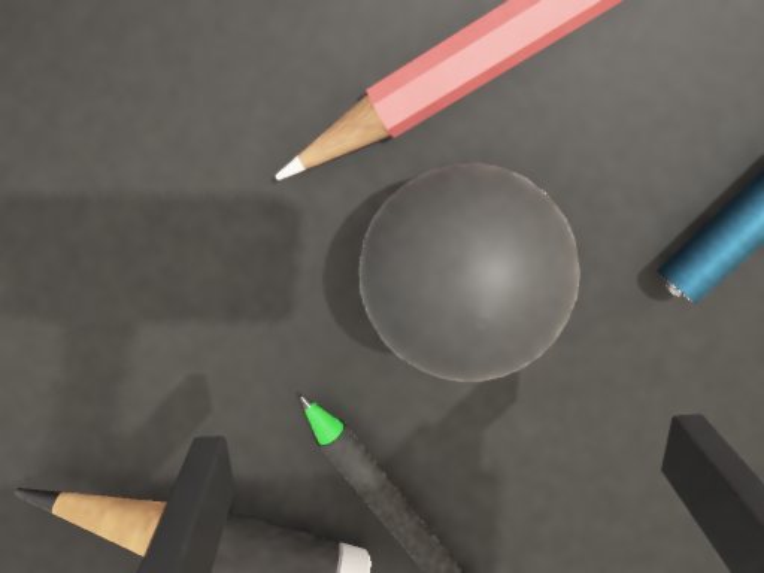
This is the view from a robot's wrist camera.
1. Tell me if the tool tip is pointed at the ball seen at (469, 272) with no more than 2 in of miss. Answer in JSON.
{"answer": true}
2. What planar move lines the claw up with the marker seen at (238, 543), no forward motion in inches? Answer in JSON. Use signs: + is left and up.
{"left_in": 1.8, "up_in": -2.3}
3. With 3 in more along my pointing direction, would I still be short of the pencil seen at (449, 73)? Answer in JSON.
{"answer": false}
4. How far ahead along the tool axis is the marker seen at (238, 543) from the TCP in inches? Answer in JSON.
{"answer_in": 1.4}
